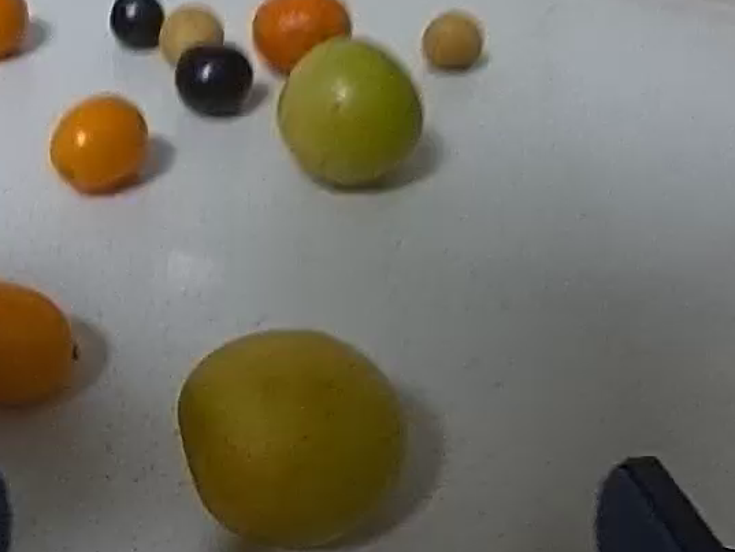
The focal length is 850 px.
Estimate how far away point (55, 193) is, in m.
0.288
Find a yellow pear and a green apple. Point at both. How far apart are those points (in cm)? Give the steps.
Yellow pear: at (292, 438), depth ≈ 16.5 cm
Green apple: at (349, 114), depth ≈ 27.3 cm
Difference in the image plane ≈ 8.1 cm
Depth difference = 27.3 - 16.5 = 10.8 cm
Total distance = √(difference in the image plane² + depth difference²) = √(8.1² + 10.8²) = 13.5 cm
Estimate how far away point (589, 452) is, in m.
0.214
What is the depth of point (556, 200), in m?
0.302
